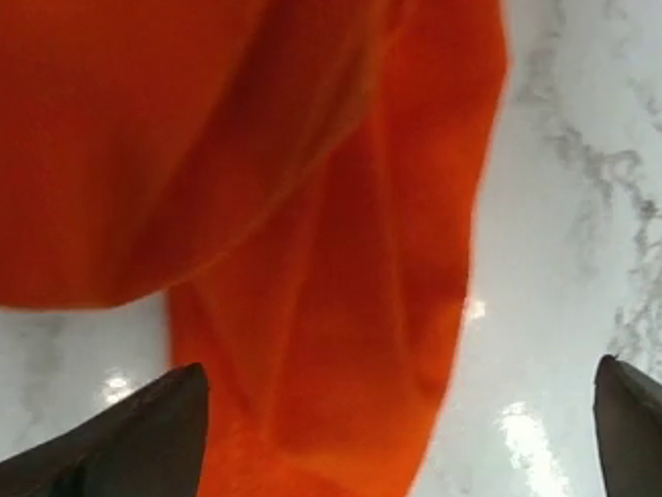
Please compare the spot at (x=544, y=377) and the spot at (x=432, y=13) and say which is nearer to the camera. The spot at (x=432, y=13).
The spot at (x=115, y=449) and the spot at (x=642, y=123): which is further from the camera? The spot at (x=642, y=123).
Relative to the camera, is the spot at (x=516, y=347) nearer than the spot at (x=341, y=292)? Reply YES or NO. NO.
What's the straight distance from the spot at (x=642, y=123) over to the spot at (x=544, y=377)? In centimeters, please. 6.7 cm.
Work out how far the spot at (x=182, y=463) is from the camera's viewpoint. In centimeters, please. 13.3 cm.
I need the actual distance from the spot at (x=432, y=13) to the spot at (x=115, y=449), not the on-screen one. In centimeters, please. 10.0 cm.
